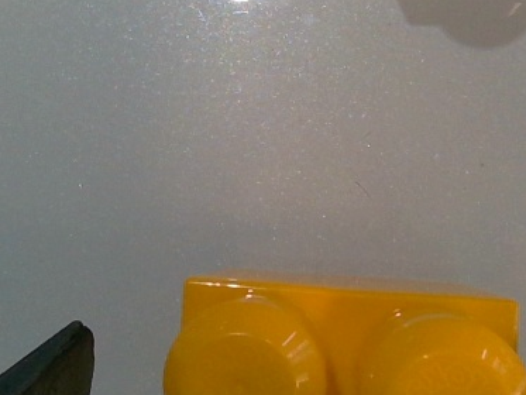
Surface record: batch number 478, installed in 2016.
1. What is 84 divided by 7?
It is 12.
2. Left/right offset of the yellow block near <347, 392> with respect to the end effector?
right: 0.2 inches
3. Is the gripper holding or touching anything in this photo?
No, the gripper doesn't appear to be holding or touching anything.
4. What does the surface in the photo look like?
It is a smooth, shiny grey surface with fine speckles.
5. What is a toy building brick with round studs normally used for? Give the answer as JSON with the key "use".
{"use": "joining with other bricks to build toy structures"}
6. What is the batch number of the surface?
The surface's batch number is 478.
